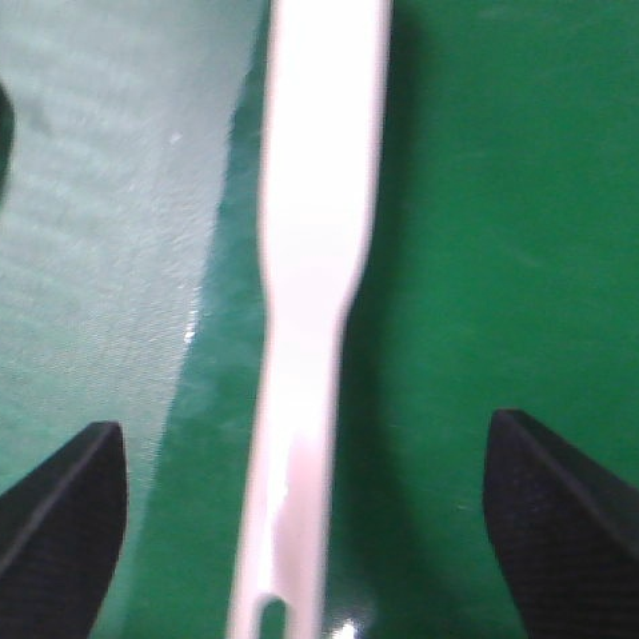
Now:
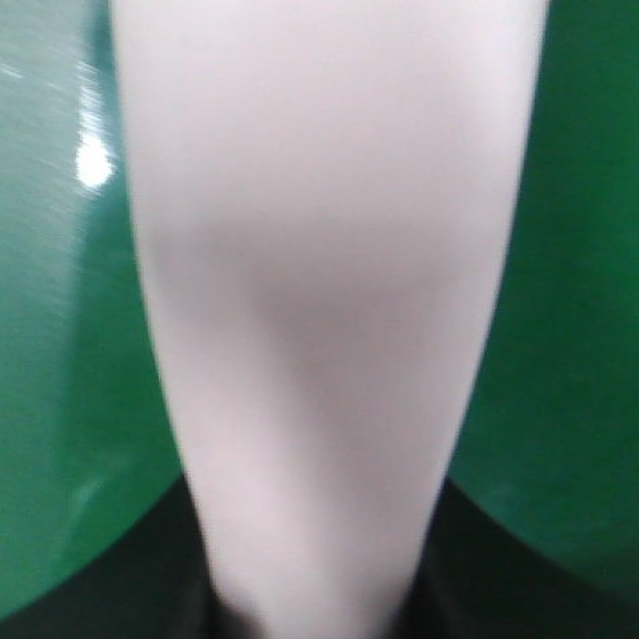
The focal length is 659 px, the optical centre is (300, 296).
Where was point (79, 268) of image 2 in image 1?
[197, 290]
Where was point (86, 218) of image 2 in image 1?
[210, 250]
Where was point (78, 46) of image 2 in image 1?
[227, 124]
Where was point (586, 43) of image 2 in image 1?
[625, 153]
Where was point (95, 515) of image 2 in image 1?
[170, 515]
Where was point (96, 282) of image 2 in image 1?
[209, 302]
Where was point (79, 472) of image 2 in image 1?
[164, 471]
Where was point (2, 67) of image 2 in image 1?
[168, 134]
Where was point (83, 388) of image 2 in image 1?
[182, 393]
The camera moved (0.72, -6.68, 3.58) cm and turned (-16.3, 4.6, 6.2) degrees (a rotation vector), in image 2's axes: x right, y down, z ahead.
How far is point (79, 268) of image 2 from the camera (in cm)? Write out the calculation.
In image 1: (197, 290)
Lens distortion: small
Corrected for the turn = (197, 290) rotated by (16.3, -4.6, -6.2) degrees = (126, 110)
Disparity in y = 110 − 268 = -158 px
Pixels from centre = 110 − 296 = -186 px
Depth = (focal length × move down − pixels from centre × move ahead) / disparity = (659 × (-6.68) − (-186) × 3.58) / (-158) = (-4402.12 − (-665.88)) / (-158) = -3736.24 / (-158) = 23.6 cm
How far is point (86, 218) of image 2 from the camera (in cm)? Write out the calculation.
In image 1: (210, 250)
Lens distortion: small
Corrected for the turn = (210, 250) rotated by (16.3, -4.6, -6.2) degrees = (132, 65)
Disparity in y = 65 − 218 = -153 px
Pixels from centre = 65 − 296 = -231 px
Depth = (focal length × move down − pixels from centre × move ahead) / disparity = (659 × (-6.68) − (-231) × 3.58) / (-153) = (-4402.12 − (-826.98)) / (-153) = -3575.14 / (-153) = 23.4 cm
